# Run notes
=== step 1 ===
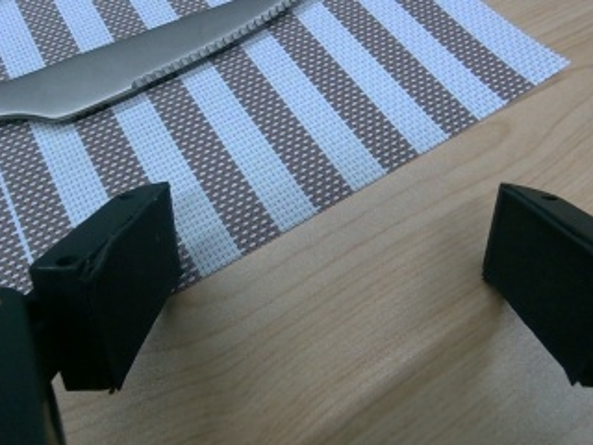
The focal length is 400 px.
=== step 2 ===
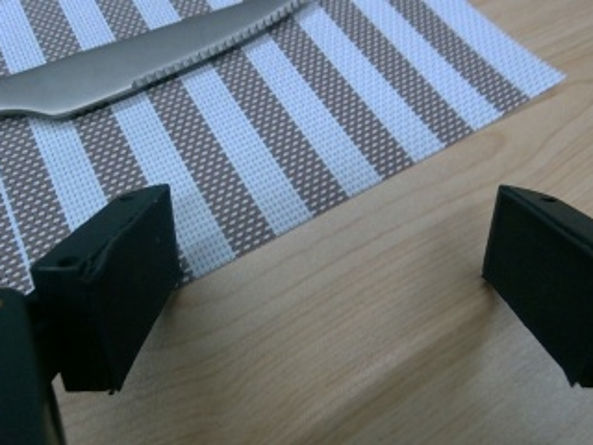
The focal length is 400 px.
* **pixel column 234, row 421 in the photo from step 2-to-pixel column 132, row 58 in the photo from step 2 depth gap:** 3.8 centimeters.
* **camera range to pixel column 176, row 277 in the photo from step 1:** 10.0 centimeters.
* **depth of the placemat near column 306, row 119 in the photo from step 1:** 12.0 centimeters.
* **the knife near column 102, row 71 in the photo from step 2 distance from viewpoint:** 12.4 centimeters.
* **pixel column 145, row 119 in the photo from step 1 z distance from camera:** 12.1 centimeters.
